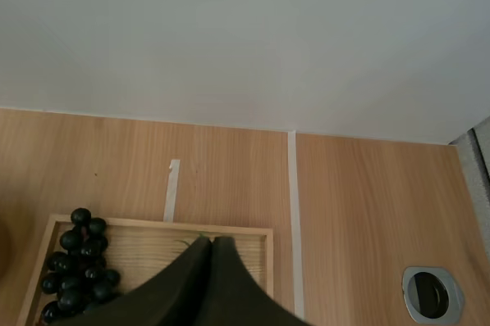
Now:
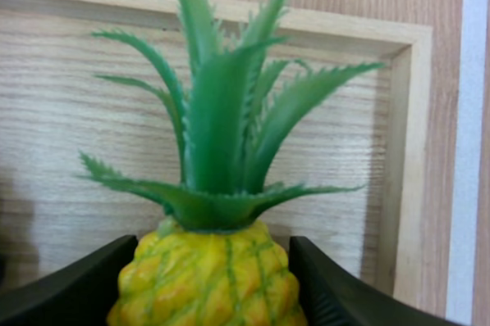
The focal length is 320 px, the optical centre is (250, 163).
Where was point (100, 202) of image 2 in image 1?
hidden
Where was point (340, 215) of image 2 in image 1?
hidden
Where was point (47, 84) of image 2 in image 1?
[148, 253]
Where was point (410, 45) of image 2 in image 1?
[266, 234]
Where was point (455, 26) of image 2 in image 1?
[288, 222]
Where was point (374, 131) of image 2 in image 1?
[260, 263]
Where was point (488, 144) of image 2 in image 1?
[304, 264]
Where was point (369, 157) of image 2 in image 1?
[259, 272]
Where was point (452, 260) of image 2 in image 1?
[295, 310]
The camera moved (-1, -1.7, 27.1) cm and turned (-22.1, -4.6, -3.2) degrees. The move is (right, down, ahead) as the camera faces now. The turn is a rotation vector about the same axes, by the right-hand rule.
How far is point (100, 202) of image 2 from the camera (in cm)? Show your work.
Match in image 1: hidden, so can't triangulate
Depth by eye ≈ 12.6 cm
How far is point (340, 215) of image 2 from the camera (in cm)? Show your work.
Match in image 1: hidden, so can't triangulate
Depth by eye ≈ 13.1 cm
